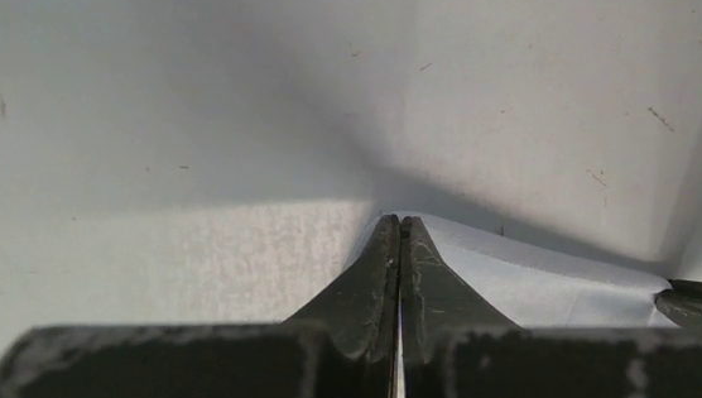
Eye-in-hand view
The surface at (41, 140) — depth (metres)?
0.13 metres

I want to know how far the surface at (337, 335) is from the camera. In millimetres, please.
74 millimetres

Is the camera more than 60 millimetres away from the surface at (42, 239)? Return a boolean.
true

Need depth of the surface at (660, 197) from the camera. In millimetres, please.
186 millimetres

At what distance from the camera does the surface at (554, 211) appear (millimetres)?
178 millimetres

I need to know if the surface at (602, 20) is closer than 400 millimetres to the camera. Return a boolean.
true

